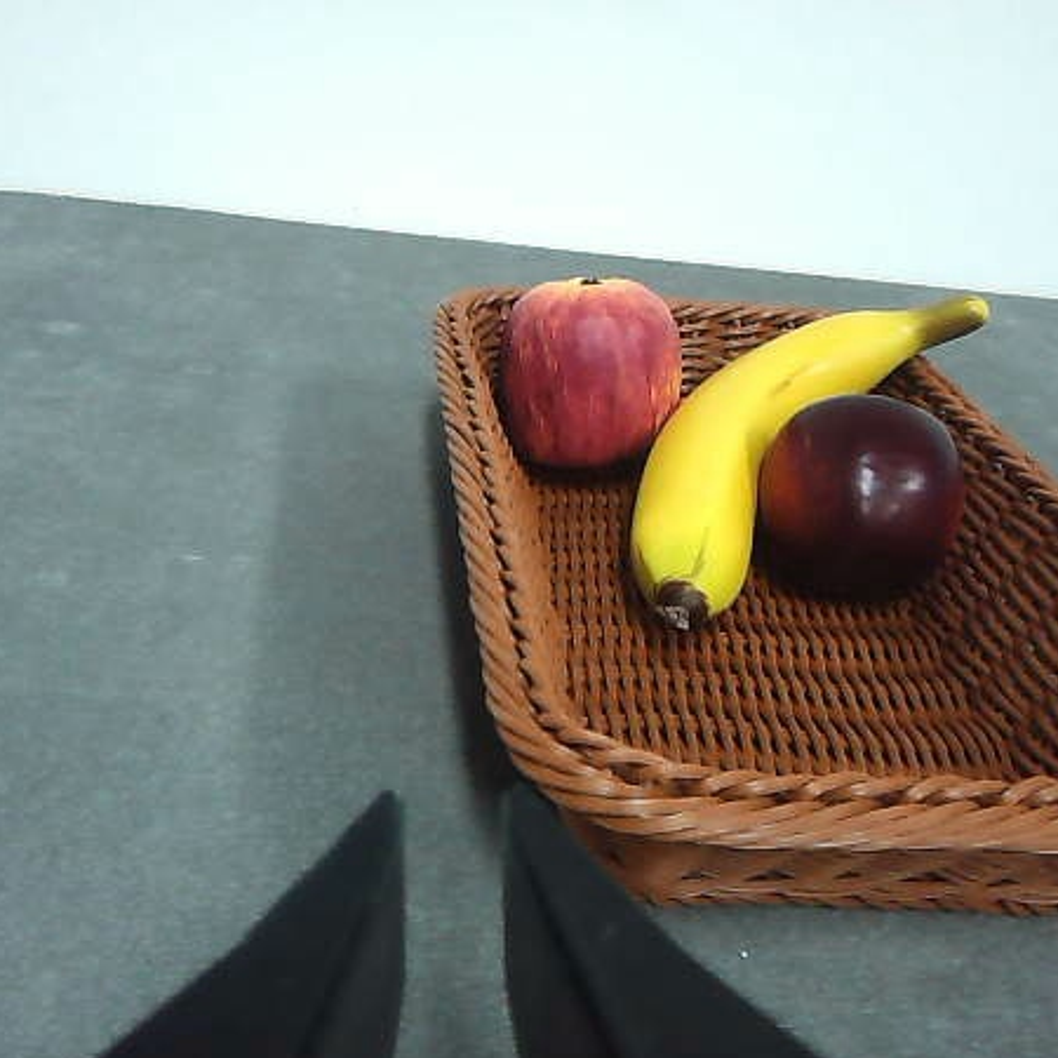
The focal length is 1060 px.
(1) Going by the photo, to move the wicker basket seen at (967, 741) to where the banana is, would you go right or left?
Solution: left
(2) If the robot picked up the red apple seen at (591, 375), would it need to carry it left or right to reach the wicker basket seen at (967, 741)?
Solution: right
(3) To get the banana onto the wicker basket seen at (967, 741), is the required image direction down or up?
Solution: down
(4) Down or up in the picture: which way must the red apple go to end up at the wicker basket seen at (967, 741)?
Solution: down
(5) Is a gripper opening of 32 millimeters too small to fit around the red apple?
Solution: yep
